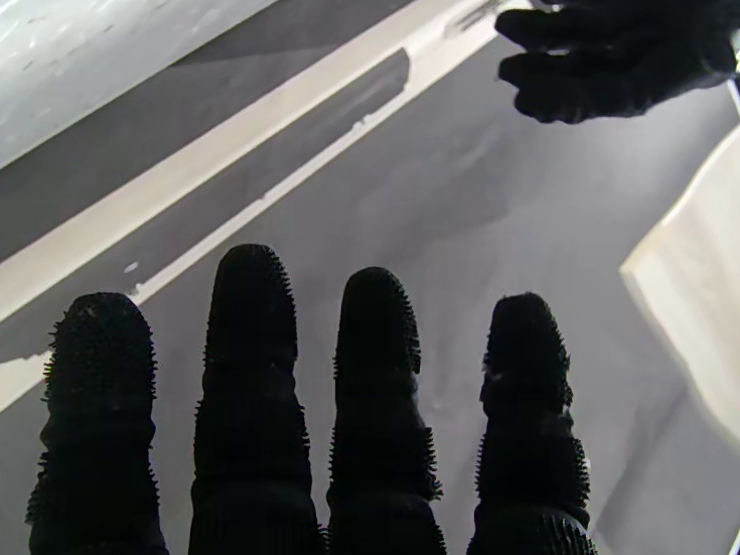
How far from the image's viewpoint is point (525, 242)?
805mm

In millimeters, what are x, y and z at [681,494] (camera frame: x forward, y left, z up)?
(970, -559, -389)

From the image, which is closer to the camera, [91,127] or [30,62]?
[30,62]

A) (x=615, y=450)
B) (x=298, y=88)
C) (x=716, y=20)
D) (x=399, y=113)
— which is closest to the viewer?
(x=716, y=20)

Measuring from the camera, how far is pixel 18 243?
1.610 feet

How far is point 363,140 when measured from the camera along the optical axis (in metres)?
0.68

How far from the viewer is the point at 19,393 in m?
0.48

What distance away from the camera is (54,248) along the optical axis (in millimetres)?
506

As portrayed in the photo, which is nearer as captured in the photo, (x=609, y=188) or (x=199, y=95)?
(x=199, y=95)

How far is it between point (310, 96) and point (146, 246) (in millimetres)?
253

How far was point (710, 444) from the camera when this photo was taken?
40.38 inches

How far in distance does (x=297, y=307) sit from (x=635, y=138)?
0.69m

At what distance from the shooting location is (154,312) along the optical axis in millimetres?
556

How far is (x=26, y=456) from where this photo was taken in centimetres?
48.3

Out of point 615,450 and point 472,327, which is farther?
point 615,450

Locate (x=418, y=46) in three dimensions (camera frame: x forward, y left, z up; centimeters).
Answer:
(72.1, -6.4, 30.2)

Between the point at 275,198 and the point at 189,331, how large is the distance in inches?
6.71

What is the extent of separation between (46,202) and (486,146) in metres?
0.54

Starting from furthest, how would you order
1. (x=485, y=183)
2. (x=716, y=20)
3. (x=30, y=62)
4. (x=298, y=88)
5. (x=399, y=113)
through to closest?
(x=485, y=183)
(x=399, y=113)
(x=298, y=88)
(x=30, y=62)
(x=716, y=20)

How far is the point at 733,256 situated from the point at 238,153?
1011 mm

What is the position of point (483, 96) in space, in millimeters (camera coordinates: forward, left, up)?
(775, -161, 256)

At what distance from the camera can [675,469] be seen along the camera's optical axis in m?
0.96

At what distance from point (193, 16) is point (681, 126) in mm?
910
